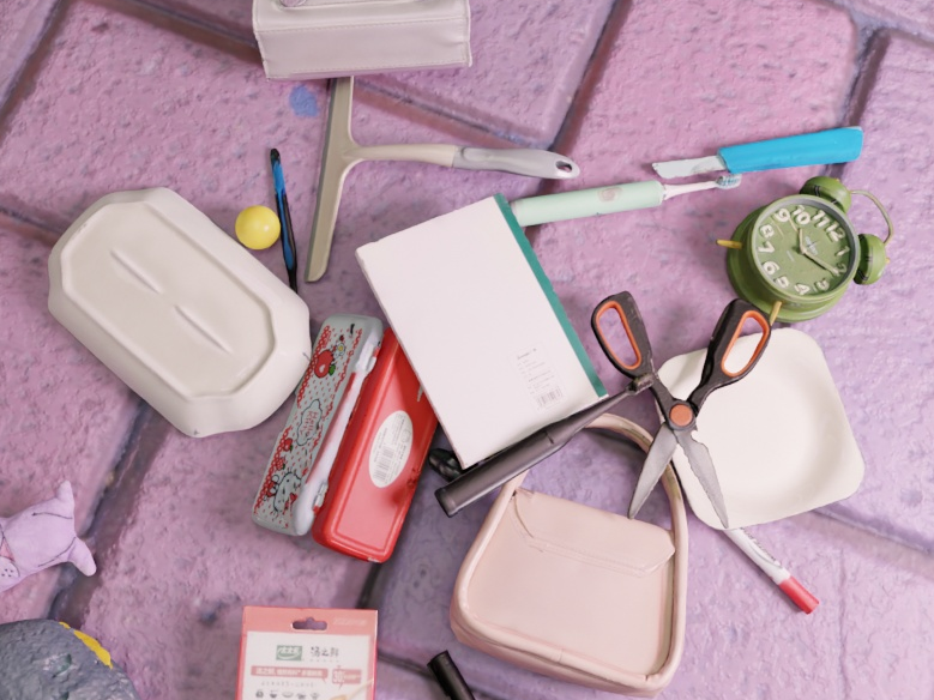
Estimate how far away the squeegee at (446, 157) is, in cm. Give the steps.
Opposite edges: (304, 277), (578, 168)
Real size ≈ 27.2 cm
Size in the image = √((578 − 304)² + (277 − 168)²) = 295 px
Focal length ≈ 1100 px
Distance = focal length × real size ÷ size in the image = 1100 × 27.2 ÷ 295 = 101.4 cm
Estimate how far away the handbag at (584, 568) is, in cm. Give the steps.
Opposite edges: (453, 585), (687, 585)
Real size ≈ 19.9 cm
Size in the image = 687 − 453 = 234 px
Distance = focal length × real size ÷ size in the image = 1100 × 19.9 ÷ 234 = 93.5 cm
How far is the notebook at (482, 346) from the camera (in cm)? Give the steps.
Opposite edges: (428, 220), (536, 431)
Real size ≈ 20.6 cm
Size in the image = √((536 − 428)² + (431 − 220)²) = 237 px
Distance = focal length × real size ÷ size in the image = 1100 × 20.6 ÷ 237 = 95.6 cm
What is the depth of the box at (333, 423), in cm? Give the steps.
Opposite edges: (394, 332), (317, 543)
Real size ≈ 19.7 cm
Size in the image = √((394 − 317)² + (543 − 332)²) = 225 px
Distance = focal length × real size ÷ size in the image = 1100 × 19.7 ÷ 225 = 96.3 cm
